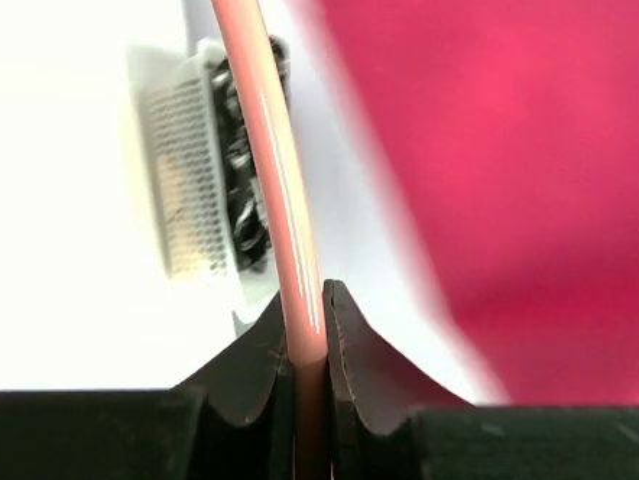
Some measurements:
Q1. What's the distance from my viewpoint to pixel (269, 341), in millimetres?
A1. It's roughly 101 millimetres from the lens.

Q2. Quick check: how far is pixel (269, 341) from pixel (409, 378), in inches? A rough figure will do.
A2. About 1 inch, straight-line.

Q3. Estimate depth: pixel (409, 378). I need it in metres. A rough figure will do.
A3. About 0.09 metres.

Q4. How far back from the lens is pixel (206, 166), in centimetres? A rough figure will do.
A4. The depth is 66 centimetres.

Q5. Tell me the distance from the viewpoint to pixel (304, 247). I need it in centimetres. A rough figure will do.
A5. It's 9 centimetres away.

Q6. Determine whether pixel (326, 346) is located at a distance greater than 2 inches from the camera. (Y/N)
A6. Y.

